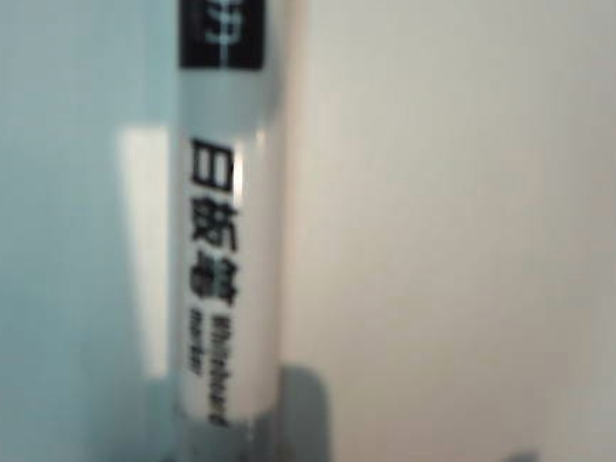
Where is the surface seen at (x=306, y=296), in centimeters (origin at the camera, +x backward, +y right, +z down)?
(-9.0, 0.0, 0.9)

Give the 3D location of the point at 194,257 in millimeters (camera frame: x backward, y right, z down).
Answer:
(-79, -14, 3)

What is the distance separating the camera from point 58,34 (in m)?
0.075

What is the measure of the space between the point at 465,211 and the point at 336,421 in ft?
0.118

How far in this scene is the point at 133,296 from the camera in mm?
84

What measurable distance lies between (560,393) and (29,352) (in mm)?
80

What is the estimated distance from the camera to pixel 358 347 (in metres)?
0.093

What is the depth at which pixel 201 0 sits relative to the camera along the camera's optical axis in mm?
73

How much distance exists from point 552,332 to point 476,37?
0.046 meters

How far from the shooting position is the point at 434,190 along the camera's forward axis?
9.1cm

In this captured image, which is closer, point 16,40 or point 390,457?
point 16,40

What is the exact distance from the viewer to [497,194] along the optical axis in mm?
93

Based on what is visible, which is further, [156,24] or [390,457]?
[390,457]

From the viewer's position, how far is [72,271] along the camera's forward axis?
8.1cm

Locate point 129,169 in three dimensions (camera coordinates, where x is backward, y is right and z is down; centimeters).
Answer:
(-8.0, -2.3, -0.8)

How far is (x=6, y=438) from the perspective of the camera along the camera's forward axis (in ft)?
0.276

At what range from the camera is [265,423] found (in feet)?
0.280

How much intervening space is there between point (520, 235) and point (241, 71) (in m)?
0.048

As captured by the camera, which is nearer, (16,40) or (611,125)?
(16,40)

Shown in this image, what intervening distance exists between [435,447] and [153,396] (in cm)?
4.4

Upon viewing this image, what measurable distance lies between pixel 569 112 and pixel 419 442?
0.176 ft
